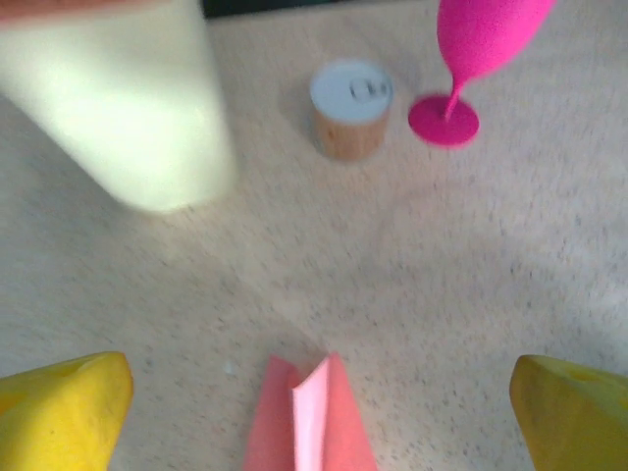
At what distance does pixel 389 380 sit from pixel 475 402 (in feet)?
0.219

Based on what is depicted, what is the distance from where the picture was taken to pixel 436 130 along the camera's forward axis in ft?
1.300

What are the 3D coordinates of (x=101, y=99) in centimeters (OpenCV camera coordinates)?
(-12.8, -8.1, 22.7)

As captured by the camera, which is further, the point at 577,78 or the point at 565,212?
the point at 577,78

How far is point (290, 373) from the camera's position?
30.0cm

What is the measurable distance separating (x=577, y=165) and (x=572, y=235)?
83mm

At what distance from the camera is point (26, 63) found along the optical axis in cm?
19.9

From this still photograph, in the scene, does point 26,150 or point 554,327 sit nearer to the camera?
point 554,327

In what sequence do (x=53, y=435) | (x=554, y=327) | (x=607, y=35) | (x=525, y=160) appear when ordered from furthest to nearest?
(x=607, y=35) > (x=525, y=160) > (x=554, y=327) > (x=53, y=435)

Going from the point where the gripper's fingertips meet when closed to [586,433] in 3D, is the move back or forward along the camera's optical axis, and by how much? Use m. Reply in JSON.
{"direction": "back", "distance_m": 0.024}

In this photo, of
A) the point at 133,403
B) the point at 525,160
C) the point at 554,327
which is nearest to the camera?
the point at 133,403

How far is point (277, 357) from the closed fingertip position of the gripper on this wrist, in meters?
0.223

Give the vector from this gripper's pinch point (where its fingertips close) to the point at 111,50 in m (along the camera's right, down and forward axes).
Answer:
(-0.110, -0.133, 0.109)

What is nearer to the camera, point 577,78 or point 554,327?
point 554,327

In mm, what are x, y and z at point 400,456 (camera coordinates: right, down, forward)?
(63, 160, 274)

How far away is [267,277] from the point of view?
0.334 m

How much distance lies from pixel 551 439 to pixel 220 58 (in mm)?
478

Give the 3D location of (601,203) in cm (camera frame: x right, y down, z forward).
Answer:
(27.5, -3.0, 36.1)

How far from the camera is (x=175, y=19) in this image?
201 mm

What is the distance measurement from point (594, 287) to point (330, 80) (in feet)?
0.970

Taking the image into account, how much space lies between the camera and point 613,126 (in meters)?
0.401

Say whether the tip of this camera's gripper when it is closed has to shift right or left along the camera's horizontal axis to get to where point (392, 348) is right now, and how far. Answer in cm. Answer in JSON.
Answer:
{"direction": "right", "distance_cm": 6.2}

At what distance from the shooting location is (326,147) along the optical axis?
37.8cm

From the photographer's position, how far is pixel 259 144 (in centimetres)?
39.5

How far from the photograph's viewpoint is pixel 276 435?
28.1 centimetres

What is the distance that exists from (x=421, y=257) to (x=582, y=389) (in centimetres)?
27.2

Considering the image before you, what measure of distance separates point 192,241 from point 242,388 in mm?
136
